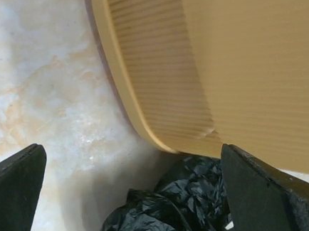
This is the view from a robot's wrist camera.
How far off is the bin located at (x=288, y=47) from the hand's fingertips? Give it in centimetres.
The straight-line distance between the gripper tips and the bin located at (x=288, y=47) is 10 centimetres.
